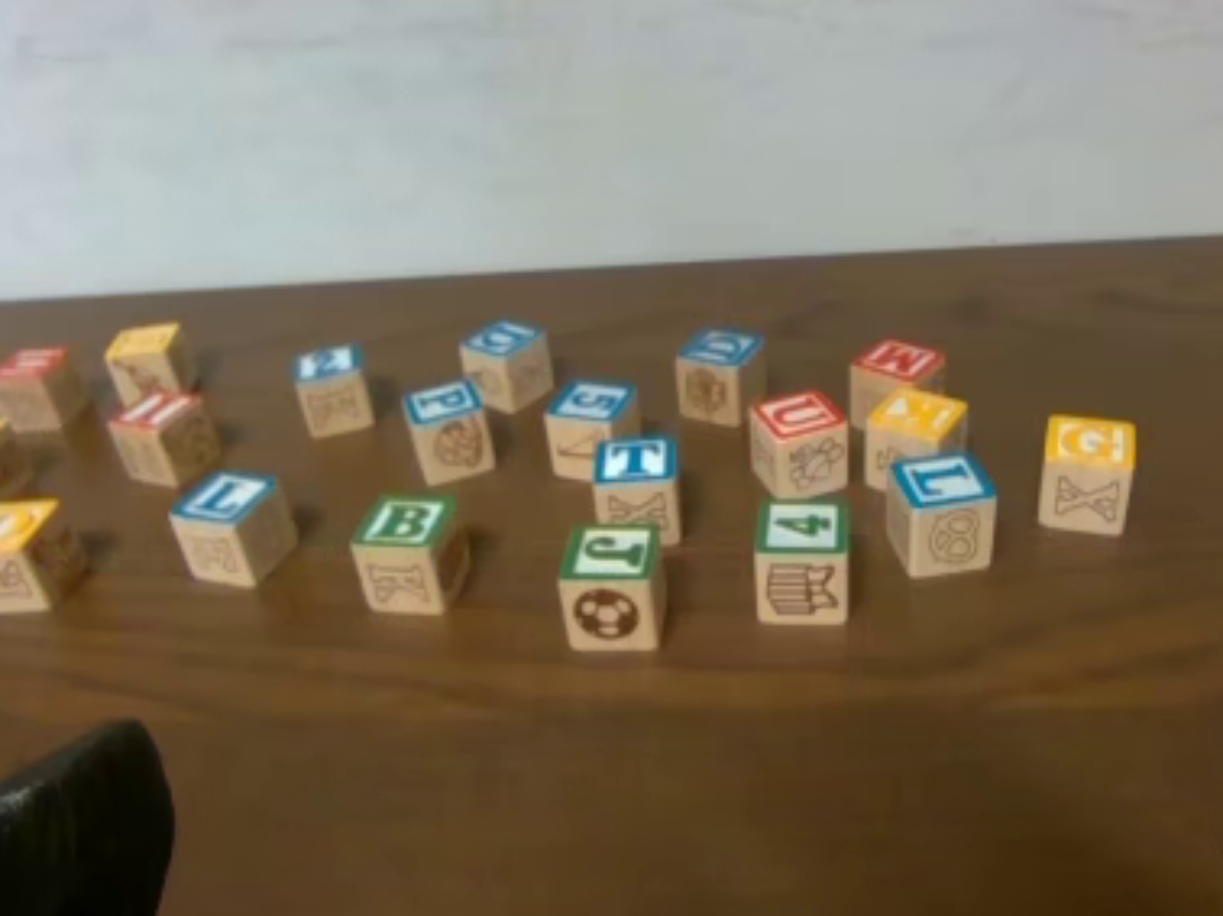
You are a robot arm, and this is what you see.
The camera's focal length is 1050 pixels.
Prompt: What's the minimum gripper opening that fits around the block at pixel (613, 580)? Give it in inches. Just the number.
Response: 1.3

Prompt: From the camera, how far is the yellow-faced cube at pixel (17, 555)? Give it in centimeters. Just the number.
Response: 37.5

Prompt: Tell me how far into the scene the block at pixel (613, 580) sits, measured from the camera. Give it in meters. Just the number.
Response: 0.334

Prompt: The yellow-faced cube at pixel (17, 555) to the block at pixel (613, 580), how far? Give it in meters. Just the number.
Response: 0.221

